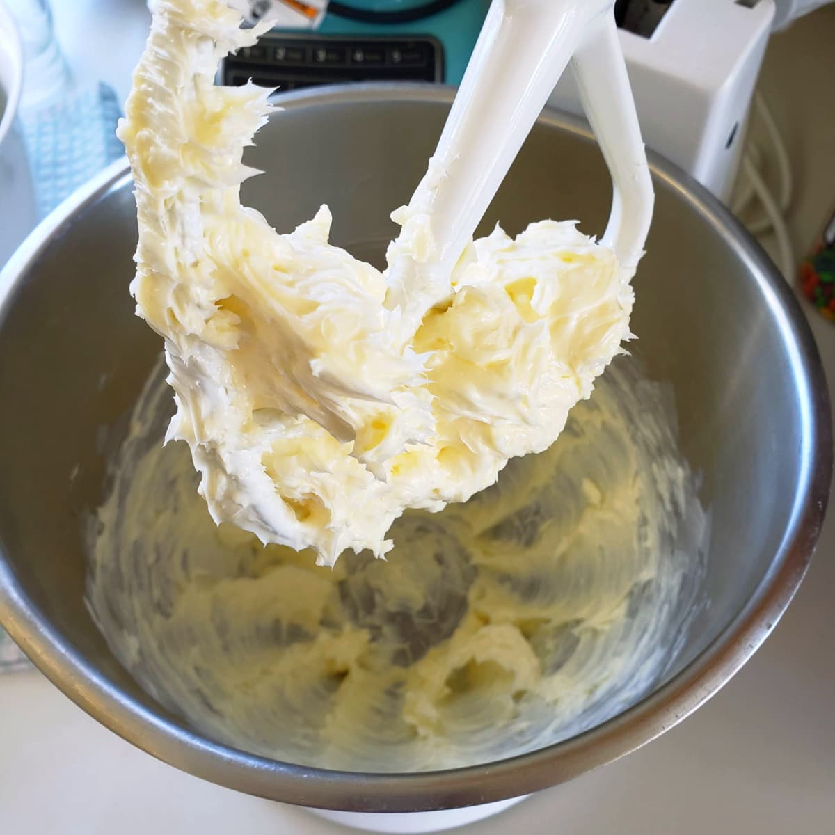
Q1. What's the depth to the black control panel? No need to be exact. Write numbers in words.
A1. Fifty-four centimetres.

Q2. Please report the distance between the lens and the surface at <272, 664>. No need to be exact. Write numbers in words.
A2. Forty-nine centimetres.

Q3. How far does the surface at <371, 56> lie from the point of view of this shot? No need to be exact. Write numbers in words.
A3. Fifty-four centimetres.

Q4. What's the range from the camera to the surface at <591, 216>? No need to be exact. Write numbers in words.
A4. Forty-nine centimetres.

